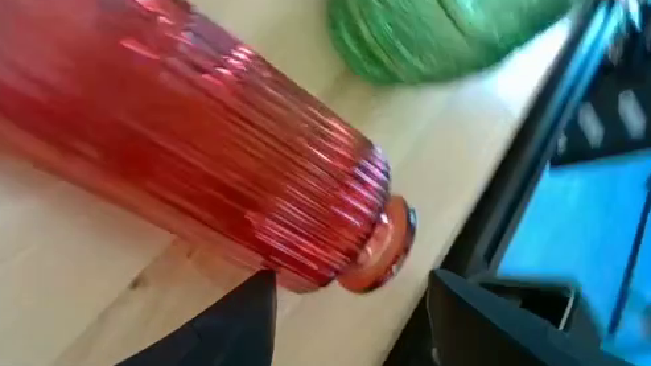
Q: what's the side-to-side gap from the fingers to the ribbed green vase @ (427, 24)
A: 2.6 cm right
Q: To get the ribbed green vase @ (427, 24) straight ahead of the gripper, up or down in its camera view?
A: Up
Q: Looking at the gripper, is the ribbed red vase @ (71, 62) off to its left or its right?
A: Left
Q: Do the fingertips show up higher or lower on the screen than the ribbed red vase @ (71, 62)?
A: Lower
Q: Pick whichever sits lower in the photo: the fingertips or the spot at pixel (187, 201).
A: The fingertips
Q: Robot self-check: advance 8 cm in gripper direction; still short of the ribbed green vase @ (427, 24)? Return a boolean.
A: False
